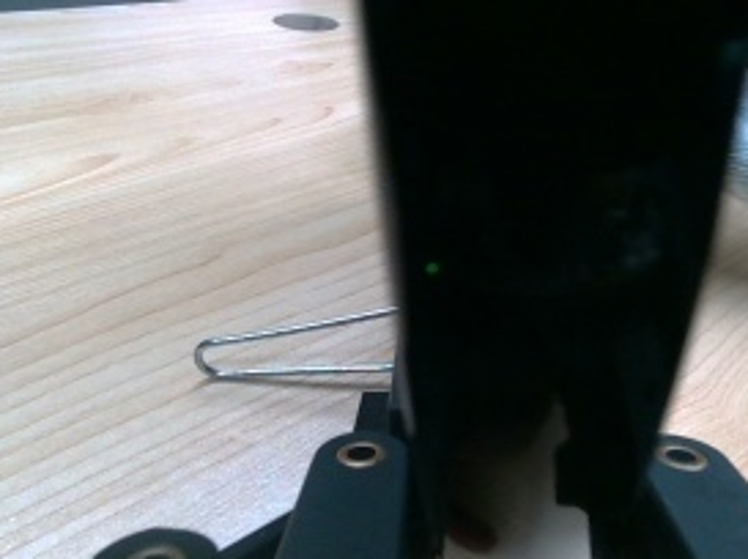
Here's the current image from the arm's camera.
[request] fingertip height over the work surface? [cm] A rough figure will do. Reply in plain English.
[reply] The drop is 5 centimetres.
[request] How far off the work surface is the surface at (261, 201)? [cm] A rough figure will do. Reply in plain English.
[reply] It's 0 centimetres up.
